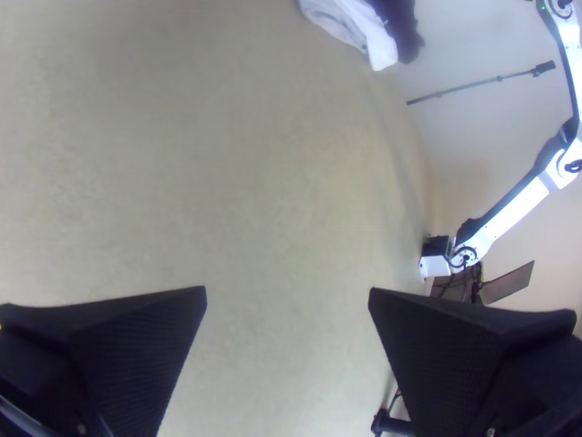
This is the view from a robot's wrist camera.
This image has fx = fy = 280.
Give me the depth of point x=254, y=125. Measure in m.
around 0.25 m
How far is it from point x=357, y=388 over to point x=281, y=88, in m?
around 0.38 m
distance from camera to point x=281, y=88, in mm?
around 283 mm
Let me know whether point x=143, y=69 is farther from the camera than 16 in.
nope
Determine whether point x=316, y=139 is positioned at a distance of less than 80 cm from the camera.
yep
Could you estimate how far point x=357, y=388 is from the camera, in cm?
around 32 cm
